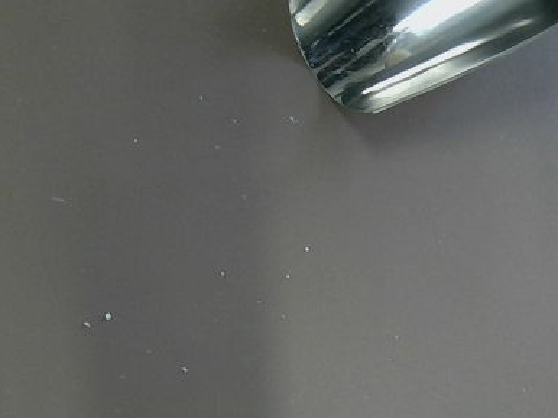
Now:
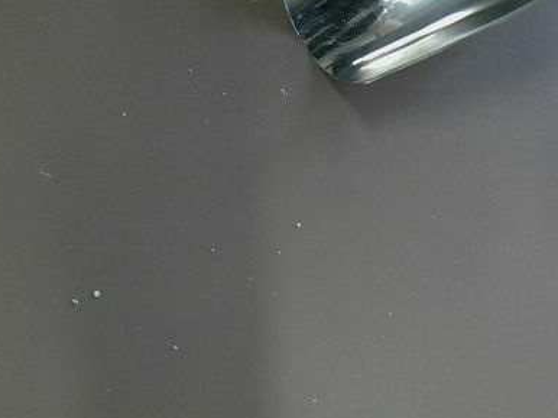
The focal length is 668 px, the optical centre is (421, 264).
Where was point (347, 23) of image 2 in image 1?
[356, 53]
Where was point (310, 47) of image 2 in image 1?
[319, 76]
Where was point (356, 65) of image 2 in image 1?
[365, 95]
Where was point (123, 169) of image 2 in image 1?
[135, 195]
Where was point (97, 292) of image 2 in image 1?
[108, 315]
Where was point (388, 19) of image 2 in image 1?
[397, 49]
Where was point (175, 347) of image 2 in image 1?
[185, 369]
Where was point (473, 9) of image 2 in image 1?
[480, 40]
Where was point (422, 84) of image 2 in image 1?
[429, 112]
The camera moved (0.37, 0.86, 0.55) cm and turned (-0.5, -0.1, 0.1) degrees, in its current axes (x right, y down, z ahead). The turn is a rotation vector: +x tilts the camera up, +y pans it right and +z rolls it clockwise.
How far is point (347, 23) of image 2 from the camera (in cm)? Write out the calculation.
Same point in image 1: (356, 53)
Lens distortion: small
Without the rotation = (356, 53) rotated by (0.5, 0.1, -0.1) degrees = (357, 47)
Disparity in y = 47 - 23 = 24 px
Pixels from centre = 47 - 264 = -217 px
Depth = (focal length · move down - pixels from centre · move ahead) / disparity = (668 · 0.86 - (-217) · 0.55) / 24 = (574.48 - (-119.35)) / 24 = 693.83 / 24 = 28.9 cm
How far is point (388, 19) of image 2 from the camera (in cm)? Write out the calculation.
Same point in image 1: (397, 49)
Lens distortion: small
Without the rotation = (397, 49) rotated by (0.5, 0.1, -0.1) degrees = (398, 43)
Disparity in y = 43 - 19 = 24 px
Pixels from centre = 43 - 264 = -221 px
Depth = (focal length · move down - pixels from centre · move ahead) / disparity = (668 · 0.86 - (-221) · 0.55) / 24 = (574.48 - (-121.55)) / 24 = 696.03 / 24 = 29.0 cm
